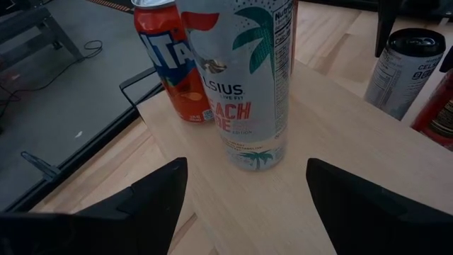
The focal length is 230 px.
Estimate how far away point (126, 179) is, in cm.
38.8
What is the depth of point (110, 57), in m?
2.283
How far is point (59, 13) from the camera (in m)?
3.245
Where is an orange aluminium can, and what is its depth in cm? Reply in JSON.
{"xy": [159, 28], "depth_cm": 16.0}
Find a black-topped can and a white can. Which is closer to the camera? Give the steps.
Black-topped can: pixel (411, 56), depth ≈ 24.8 cm
White can: pixel (238, 30), depth ≈ 9.7 cm
Depths: 9.7 < 24.8
Answer: white can
